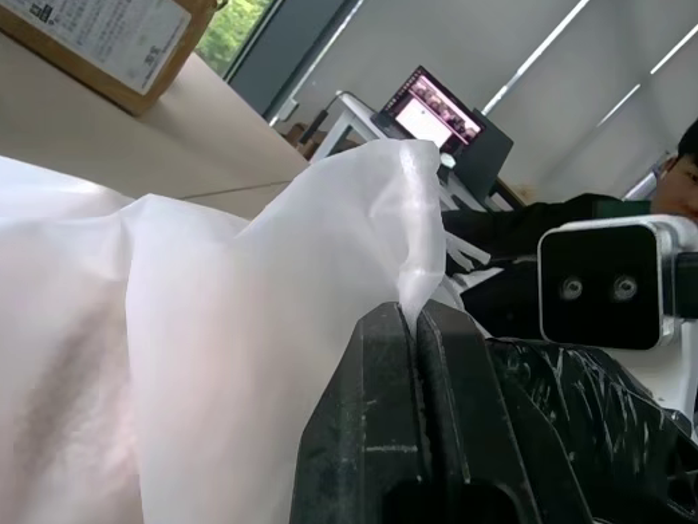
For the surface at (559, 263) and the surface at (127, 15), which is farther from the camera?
The surface at (127, 15) is farther.
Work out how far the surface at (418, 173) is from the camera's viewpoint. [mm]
Depth: 110 millimeters.
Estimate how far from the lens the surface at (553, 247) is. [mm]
Looks like 169 millimeters.
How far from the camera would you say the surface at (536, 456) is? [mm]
Somewhere near 60 millimeters.
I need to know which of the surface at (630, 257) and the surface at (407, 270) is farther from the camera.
I think the surface at (630, 257).
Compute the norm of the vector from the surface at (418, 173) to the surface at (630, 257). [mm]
Around 82 millimeters, point to point.
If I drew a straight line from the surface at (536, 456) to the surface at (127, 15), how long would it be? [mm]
Close to 403 millimeters.
